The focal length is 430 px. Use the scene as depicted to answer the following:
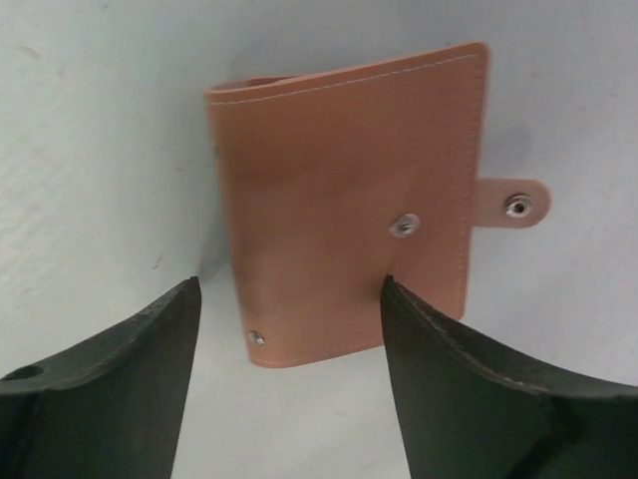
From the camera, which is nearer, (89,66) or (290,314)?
(89,66)

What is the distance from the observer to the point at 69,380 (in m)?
0.064

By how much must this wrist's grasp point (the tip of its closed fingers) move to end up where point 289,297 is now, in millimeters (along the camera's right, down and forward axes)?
(0, 2, -8)

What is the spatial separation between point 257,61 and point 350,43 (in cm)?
3.1

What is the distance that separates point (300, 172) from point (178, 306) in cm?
5.0

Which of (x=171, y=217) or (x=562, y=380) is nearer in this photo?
(x=562, y=380)

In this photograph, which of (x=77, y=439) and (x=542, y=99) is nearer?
(x=77, y=439)

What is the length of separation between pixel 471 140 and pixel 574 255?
0.533 feet

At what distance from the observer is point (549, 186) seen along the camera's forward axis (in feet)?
0.692

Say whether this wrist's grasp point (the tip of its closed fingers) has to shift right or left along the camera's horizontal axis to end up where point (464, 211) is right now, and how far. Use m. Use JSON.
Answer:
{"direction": "right", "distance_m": 0.056}

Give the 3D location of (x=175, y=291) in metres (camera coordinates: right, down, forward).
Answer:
(-0.043, 0.016, 0.126)

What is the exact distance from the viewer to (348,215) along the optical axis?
0.425ft

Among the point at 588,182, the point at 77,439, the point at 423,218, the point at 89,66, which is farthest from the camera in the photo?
the point at 588,182

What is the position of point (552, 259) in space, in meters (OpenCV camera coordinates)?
(0.128, 0.011, 0.243)

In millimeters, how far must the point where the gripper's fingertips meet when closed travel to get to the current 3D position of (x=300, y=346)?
22

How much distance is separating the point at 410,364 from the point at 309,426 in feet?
0.428

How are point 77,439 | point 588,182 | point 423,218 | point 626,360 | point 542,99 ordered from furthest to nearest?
point 626,360, point 588,182, point 542,99, point 423,218, point 77,439

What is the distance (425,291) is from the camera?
15.3 cm

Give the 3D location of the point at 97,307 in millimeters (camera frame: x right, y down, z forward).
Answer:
(-76, 23, 143)

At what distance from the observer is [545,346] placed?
28.8 centimetres

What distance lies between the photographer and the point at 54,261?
5.09 inches

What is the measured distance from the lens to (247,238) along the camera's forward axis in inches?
4.97

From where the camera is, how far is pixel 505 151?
18.8 centimetres

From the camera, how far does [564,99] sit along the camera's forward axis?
7.39 inches

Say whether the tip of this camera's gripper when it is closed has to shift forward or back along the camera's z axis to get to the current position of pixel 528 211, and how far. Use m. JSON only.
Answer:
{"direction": "forward", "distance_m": 0.028}

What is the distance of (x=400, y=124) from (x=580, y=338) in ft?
0.864

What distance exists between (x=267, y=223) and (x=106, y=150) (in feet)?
0.169
